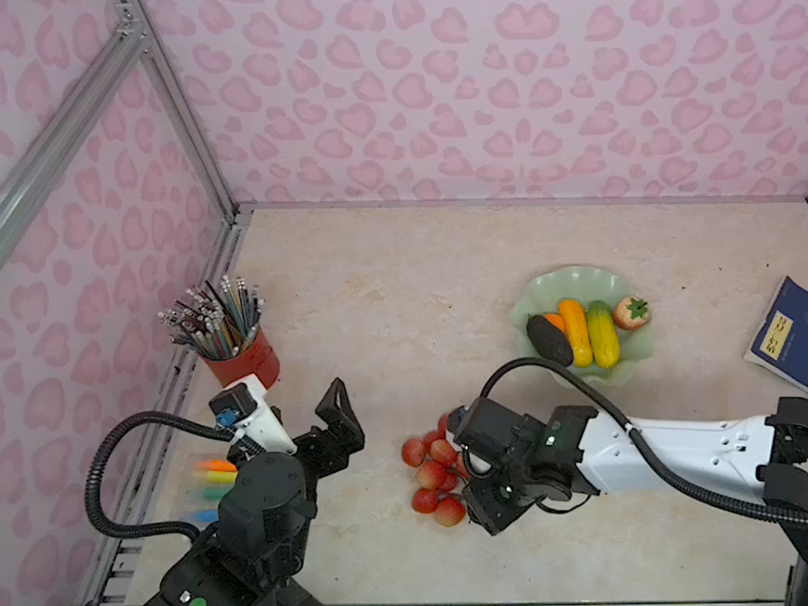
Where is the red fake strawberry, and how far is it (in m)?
(632, 312), 0.964 m
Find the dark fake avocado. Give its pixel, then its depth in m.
(542, 332), 0.990 m
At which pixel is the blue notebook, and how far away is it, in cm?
(803, 334), 102.5 cm
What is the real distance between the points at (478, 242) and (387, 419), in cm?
38.1
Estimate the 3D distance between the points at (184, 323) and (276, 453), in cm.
36.5
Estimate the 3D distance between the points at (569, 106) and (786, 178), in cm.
48.2
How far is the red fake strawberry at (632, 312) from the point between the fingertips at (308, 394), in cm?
49.9
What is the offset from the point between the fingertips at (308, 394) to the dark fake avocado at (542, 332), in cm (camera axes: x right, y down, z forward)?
29.9, -4.3, 25.4
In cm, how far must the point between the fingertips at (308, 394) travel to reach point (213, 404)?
14.7
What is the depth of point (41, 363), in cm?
78.2
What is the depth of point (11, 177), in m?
0.721
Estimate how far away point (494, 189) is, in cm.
125.0
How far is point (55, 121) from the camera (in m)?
0.783
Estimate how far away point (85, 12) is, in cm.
86.3
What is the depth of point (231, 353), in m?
0.885
